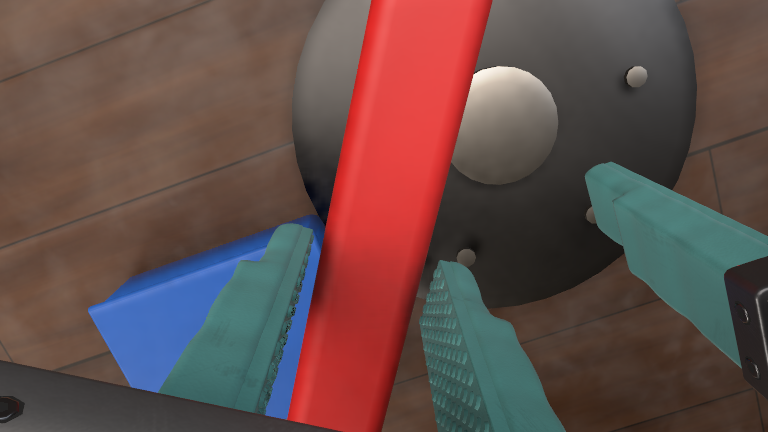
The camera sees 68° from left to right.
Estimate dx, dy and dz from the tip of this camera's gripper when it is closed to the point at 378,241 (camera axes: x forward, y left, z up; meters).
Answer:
(-0.013, -0.004, 0.012)

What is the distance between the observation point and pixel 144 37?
43.7cm

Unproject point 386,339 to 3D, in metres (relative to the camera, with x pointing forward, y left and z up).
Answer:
(0.182, -0.001, -0.039)

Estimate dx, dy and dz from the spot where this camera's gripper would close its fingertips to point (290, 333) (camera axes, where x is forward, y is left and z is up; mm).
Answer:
(256, 67, -71)

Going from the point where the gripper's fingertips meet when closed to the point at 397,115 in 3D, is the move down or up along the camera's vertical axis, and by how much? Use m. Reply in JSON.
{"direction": "up", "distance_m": 0.048}

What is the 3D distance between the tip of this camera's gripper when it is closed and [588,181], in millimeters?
86

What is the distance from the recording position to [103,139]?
45.8cm

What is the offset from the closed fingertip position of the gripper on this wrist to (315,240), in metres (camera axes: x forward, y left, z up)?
(0.235, 0.045, 0.002)

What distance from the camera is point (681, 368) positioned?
0.53 metres

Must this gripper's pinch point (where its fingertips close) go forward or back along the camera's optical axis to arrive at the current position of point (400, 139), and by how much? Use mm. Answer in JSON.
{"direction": "back", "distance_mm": 21}

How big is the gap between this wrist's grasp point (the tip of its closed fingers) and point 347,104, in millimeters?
277

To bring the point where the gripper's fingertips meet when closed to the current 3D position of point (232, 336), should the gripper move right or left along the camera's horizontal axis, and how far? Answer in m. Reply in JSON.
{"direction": "left", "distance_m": 0.023}

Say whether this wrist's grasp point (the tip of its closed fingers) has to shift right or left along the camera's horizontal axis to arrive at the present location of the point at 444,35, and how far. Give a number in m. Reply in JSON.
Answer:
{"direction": "right", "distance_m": 0.022}

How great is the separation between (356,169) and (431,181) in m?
0.02

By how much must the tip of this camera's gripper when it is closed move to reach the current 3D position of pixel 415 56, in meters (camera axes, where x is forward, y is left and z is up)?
(-0.028, -0.014, 0.064)

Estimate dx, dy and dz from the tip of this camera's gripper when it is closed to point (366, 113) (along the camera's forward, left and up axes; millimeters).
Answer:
(-23, 0, 49)

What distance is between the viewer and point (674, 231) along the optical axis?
0.14 metres

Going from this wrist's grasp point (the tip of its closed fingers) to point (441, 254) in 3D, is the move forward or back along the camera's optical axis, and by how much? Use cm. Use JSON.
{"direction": "forward", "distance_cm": 29.2}

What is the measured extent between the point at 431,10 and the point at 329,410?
12.8 centimetres

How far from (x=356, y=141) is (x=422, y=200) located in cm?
2.6
